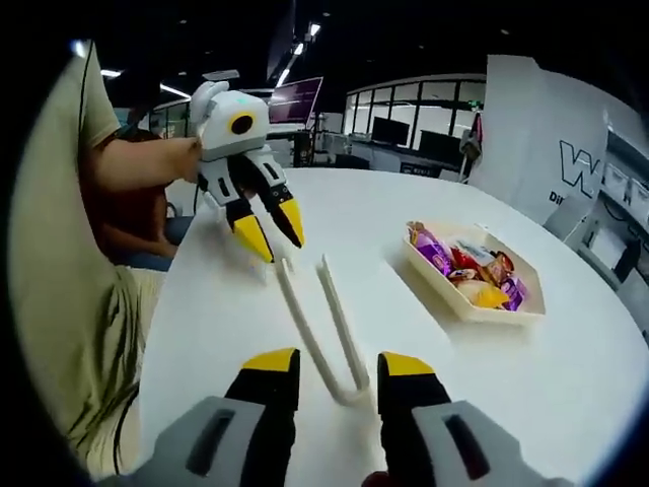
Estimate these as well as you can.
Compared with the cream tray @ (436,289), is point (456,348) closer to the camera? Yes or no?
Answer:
Yes
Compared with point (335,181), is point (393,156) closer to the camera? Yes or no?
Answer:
No
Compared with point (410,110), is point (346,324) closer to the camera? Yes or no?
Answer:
Yes
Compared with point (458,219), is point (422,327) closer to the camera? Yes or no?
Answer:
Yes
